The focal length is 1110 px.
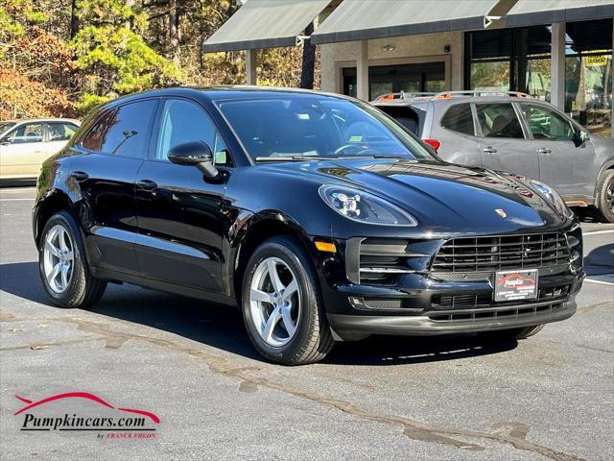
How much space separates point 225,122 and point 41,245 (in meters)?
2.53

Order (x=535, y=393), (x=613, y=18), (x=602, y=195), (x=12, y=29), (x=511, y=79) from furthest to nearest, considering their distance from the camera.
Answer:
(x=12, y=29) → (x=511, y=79) → (x=613, y=18) → (x=602, y=195) → (x=535, y=393)

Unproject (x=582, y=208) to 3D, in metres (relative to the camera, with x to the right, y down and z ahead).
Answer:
(4.04, -0.32, 16.33)

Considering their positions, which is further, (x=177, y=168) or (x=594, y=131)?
(x=594, y=131)

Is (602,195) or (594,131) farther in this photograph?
(594,131)

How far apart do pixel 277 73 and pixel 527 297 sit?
155 ft

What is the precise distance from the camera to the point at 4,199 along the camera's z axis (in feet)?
72.1

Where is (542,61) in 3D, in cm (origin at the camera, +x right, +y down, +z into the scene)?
(512, -366, 2419)

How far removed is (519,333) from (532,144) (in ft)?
25.1

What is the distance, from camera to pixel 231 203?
6957 millimetres

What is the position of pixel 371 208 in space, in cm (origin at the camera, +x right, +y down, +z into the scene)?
(37, -12, 635)

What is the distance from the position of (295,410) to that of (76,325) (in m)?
2.95

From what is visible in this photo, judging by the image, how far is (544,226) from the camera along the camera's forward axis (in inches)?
260

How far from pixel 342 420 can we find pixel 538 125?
394 inches

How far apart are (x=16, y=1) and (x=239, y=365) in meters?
32.7

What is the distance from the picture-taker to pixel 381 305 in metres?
6.23

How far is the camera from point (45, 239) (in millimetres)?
8984

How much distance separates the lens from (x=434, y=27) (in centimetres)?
2227

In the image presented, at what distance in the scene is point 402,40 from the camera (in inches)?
1102

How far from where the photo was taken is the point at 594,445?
5.09 meters

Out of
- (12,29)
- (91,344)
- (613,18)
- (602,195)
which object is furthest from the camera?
(12,29)

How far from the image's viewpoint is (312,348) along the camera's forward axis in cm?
648

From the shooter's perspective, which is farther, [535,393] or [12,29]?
[12,29]
